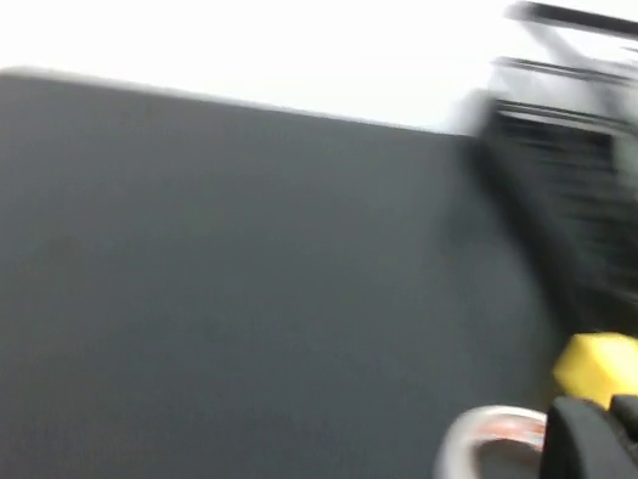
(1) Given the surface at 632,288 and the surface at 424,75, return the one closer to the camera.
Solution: the surface at 632,288
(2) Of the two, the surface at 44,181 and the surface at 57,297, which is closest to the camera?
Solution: the surface at 57,297
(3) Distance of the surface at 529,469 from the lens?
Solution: 403 mm
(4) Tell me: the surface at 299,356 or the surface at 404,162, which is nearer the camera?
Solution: the surface at 299,356
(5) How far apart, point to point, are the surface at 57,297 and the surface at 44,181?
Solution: 124 mm
